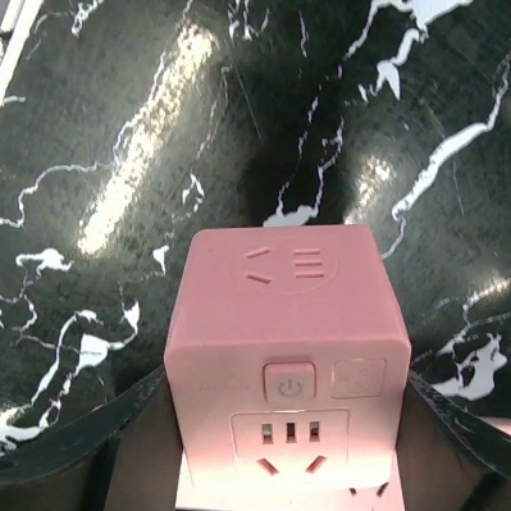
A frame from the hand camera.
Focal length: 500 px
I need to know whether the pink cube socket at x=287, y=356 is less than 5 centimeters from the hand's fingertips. yes
